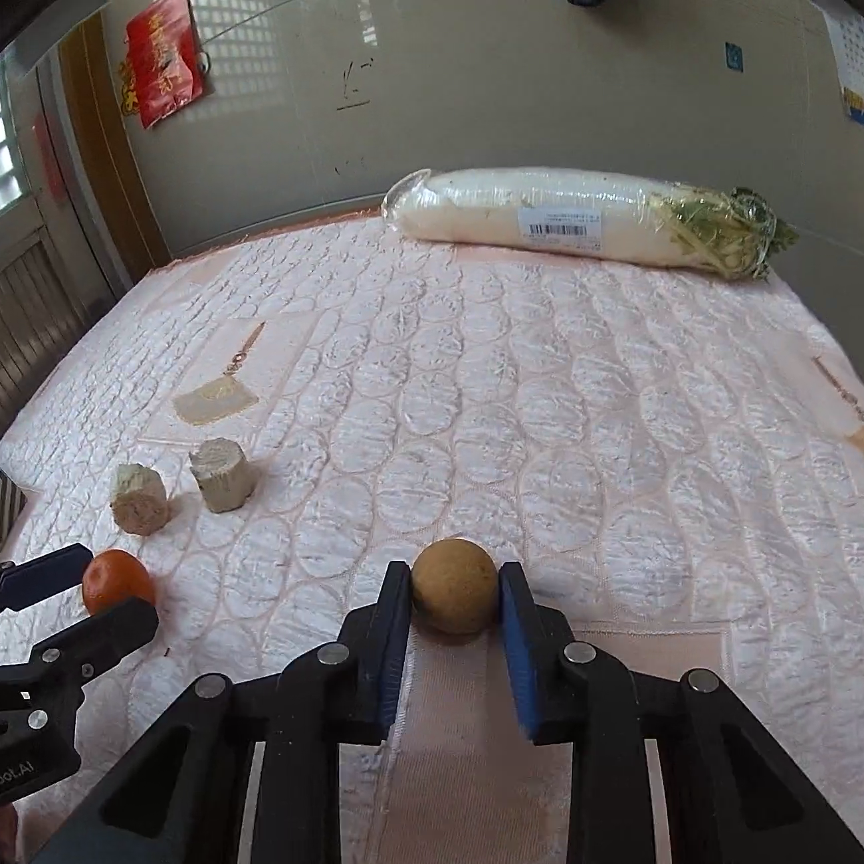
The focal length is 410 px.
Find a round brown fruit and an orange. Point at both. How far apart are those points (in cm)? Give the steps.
Round brown fruit: at (455, 585), depth: about 10.9 cm
Orange: at (116, 580), depth: about 11.8 cm
Offset across the image: about 13.2 cm
Depth offset = 11.8 - 10.9 = 0.9 cm
Distance = sqrt(offset across the image^2 + depth offset^2) = sqrt(13.2^2 + 0.9^2) = 13.2 cm
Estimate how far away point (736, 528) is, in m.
0.12
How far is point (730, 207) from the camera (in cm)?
19.0
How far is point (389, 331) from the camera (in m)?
0.23
